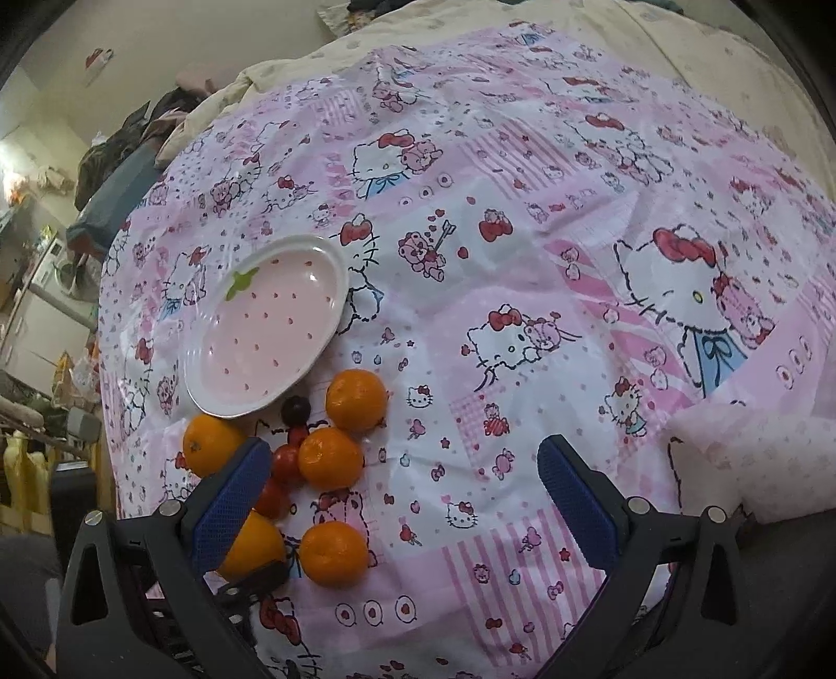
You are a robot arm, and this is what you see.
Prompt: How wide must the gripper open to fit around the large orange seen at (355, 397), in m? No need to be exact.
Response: 0.04

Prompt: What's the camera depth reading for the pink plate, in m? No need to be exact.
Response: 0.31

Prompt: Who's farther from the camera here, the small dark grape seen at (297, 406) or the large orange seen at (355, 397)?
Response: small dark grape

